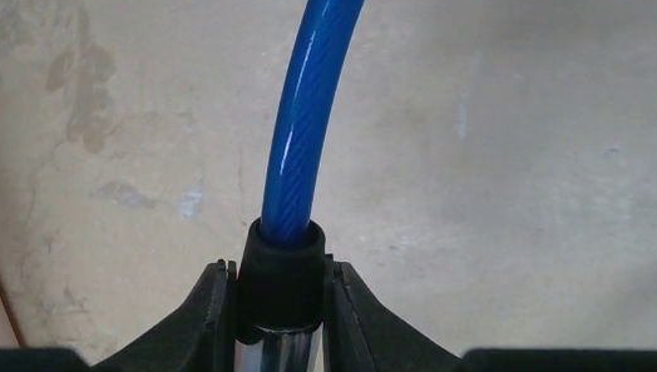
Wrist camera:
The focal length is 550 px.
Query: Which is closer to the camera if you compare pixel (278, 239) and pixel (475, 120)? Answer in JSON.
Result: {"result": "pixel (278, 239)"}
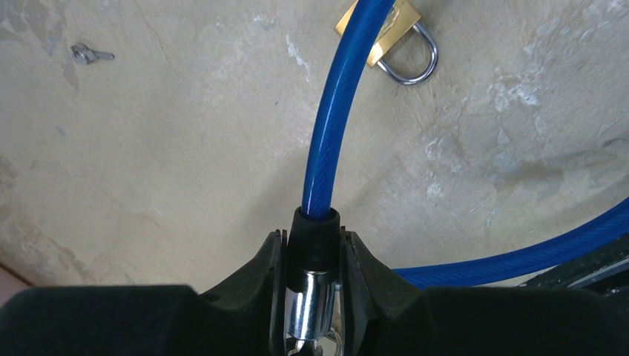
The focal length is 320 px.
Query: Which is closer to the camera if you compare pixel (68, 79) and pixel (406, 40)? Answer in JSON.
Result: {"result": "pixel (406, 40)"}
